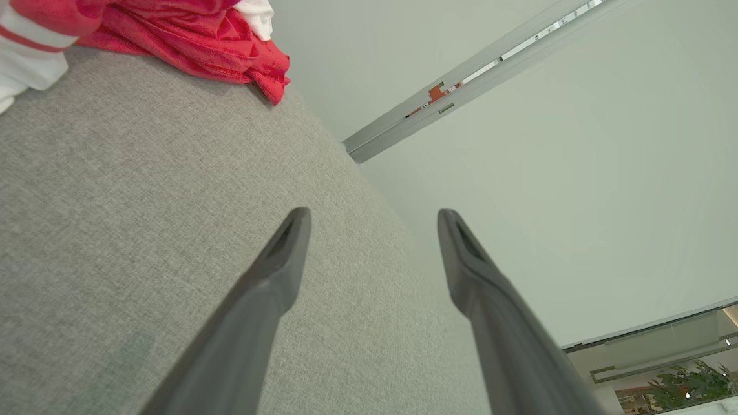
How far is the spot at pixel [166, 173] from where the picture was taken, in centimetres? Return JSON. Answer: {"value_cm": 18.0}
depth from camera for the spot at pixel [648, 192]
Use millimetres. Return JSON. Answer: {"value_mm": 732}
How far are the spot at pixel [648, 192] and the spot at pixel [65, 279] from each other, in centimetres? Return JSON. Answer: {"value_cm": 99.9}
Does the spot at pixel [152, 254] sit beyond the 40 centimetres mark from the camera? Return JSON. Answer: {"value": false}
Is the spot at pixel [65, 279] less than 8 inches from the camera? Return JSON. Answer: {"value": true}
